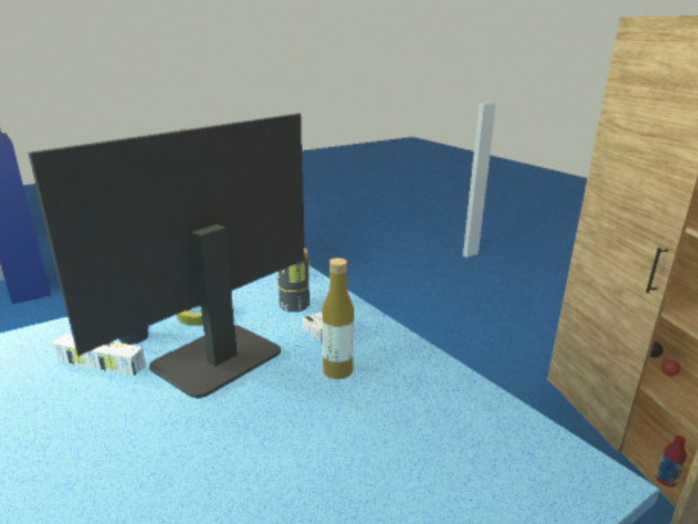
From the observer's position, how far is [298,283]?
1237 millimetres

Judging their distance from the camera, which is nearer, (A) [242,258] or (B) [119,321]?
(B) [119,321]

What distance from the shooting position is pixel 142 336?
114.0cm

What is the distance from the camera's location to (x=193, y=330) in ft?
3.90

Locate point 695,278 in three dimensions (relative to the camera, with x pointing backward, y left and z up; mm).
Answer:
(-1753, -1128, -56)

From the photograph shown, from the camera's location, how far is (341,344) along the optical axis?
99.7cm

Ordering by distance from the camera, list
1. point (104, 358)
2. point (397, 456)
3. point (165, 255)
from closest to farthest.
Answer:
1. point (397, 456)
2. point (165, 255)
3. point (104, 358)

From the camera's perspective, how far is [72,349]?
1047 millimetres

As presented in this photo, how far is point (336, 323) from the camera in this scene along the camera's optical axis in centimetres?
97.8

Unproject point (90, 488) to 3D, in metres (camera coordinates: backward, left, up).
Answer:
(-0.775, 0.374, -0.327)

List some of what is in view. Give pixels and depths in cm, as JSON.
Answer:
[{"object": "box", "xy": [101, 358], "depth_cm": 103.4}, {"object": "monitor", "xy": [174, 237], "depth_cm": 93.1}, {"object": "jar", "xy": [295, 287], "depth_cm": 123.9}, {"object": "bottle", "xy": [338, 324], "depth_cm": 97.9}]

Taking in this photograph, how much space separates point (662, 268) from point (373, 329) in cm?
96.5

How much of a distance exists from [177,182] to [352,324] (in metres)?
0.39

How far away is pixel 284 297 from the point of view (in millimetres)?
1253

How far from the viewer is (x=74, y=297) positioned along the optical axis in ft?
2.69

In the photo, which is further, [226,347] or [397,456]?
[226,347]

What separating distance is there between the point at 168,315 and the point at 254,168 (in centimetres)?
31.2

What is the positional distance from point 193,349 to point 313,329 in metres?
0.25
